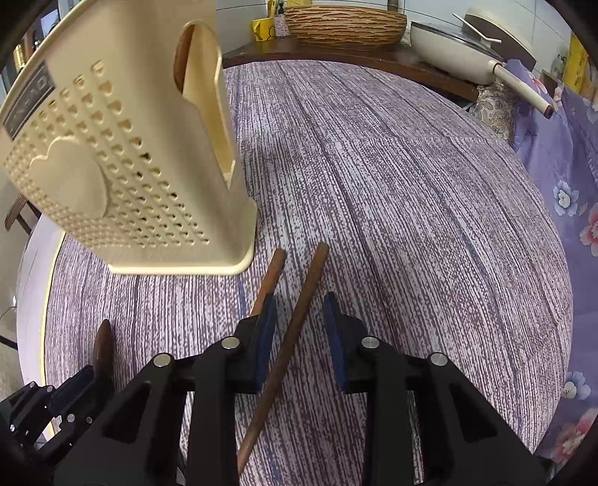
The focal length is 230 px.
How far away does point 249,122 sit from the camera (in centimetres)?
23.7

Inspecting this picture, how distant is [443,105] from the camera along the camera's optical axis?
26.9 centimetres

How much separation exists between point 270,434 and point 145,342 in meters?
0.097

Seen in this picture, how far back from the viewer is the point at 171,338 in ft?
0.388

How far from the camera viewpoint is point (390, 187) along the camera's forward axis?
173mm

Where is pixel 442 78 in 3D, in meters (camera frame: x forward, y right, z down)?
(0.376, 0.352, -0.402)

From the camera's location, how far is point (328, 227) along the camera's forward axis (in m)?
0.154

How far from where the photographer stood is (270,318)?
0.330 feet

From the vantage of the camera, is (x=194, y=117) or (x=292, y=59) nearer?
(x=194, y=117)

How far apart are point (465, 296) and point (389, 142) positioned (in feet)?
0.524

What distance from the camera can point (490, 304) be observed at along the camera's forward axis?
11.5 cm

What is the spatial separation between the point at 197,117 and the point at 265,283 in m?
0.096

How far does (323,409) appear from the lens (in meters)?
0.096

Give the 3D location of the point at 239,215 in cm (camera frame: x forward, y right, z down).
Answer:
(12.6, -3.4, -1.5)

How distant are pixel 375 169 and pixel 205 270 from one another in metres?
0.156

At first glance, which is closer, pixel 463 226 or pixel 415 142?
pixel 463 226

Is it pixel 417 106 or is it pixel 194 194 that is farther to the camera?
pixel 417 106

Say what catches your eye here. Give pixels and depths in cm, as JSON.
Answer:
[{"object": "cream utensil holder", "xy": [123, 180], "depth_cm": 6.7}]
